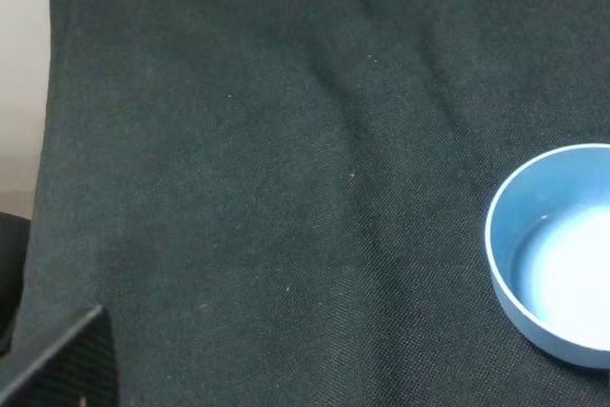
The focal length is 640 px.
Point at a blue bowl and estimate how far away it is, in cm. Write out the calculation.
Position in the image: (574, 249)
Edge pixels: (579, 146), (579, 366)
Apparent size = 366 - 146 = 220 px
Physical size ~ 11.6 cm
Distance = focal length * physical size / apparent size = 640 * 11.6 / 220 = 33.7 cm
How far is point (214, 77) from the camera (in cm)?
51.1
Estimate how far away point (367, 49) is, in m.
0.496
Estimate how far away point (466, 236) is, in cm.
39.7
